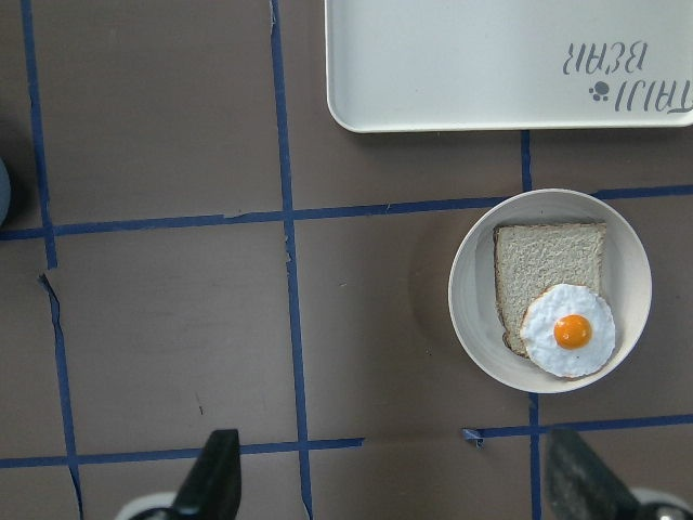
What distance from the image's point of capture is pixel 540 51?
0.50 metres

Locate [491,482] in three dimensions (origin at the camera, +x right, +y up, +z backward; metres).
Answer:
(0.149, -0.232, -0.529)

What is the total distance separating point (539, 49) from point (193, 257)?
402mm

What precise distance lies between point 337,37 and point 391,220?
0.19 metres

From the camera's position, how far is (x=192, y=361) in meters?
0.52

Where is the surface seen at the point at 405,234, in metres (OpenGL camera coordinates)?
(0.057, 0.028, -0.508)

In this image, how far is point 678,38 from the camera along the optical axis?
0.50 m

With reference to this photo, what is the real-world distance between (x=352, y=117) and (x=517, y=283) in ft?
0.76

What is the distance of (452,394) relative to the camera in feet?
1.71

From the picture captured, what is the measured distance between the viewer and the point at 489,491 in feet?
1.74

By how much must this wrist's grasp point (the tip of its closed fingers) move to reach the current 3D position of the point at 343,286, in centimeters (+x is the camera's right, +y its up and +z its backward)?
(-1.8, 3.3, -35.2)

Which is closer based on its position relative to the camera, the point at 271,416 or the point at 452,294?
the point at 452,294

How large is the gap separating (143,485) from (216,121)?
0.38 m

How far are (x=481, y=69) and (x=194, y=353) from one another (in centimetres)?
40.6

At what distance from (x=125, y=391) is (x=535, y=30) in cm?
55.1

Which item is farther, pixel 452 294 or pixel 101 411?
pixel 101 411

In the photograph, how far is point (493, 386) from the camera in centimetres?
52.1

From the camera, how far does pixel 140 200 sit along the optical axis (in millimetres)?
504

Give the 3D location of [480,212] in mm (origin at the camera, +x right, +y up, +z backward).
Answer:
(132, 50, -507)

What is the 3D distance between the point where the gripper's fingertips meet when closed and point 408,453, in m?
0.40

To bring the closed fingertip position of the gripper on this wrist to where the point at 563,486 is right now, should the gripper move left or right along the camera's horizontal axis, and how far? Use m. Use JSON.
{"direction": "right", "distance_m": 0.044}

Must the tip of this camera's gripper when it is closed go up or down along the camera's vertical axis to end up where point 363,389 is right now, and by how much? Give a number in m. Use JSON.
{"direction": "down", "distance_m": 0.074}

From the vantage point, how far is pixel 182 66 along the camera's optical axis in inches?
19.46

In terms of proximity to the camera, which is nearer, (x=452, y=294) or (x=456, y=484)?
(x=452, y=294)

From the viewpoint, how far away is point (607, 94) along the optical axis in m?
0.50
